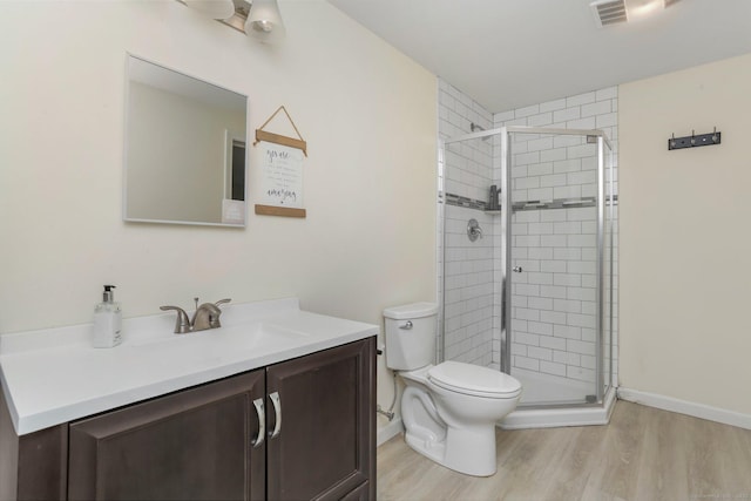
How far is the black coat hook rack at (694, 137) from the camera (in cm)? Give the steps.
Opposite edges: (667, 142), (720, 135)
True size ≈ 37.0 cm
Size in the image = √((720 − 667)² + (142 − 135)²) = 53 px
Focal length ≈ 370 px
Depth = focal length × true size / size in the image = 370 × 37.0 / 53 = 258.3 cm
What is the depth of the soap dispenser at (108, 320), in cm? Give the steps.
Opposite edges: (107, 284), (106, 348)
True size ≈ 19.2 cm
Size in the image = √((107 − 106)² + (348 − 284)²) = 64 px
Depth = focal length × true size / size in the image = 370 × 19.2 / 64 = 111.0 cm
